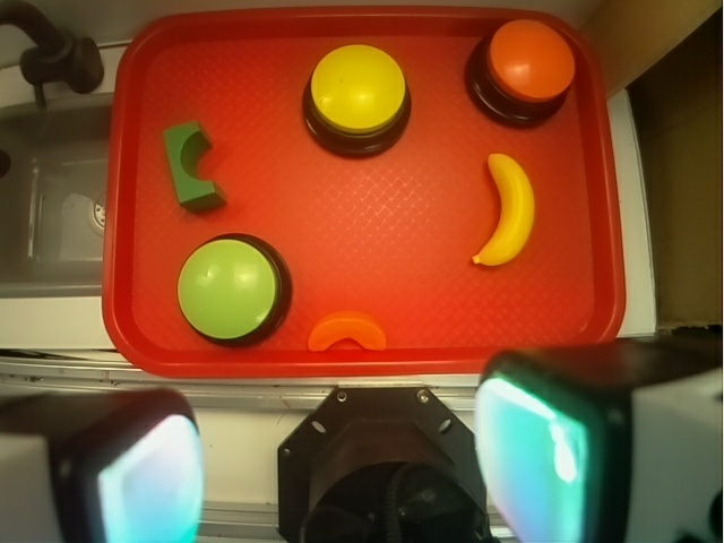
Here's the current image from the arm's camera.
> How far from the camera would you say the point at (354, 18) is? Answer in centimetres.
30.4 centimeters.
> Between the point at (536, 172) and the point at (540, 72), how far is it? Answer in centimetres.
7.9 centimeters.
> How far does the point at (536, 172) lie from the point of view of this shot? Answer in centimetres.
31.2 centimeters.
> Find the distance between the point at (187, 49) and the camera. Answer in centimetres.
31.5 centimeters.
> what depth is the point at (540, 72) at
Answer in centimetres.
28.6 centimeters.
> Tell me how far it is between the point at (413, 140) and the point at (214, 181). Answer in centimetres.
17.0 centimeters.
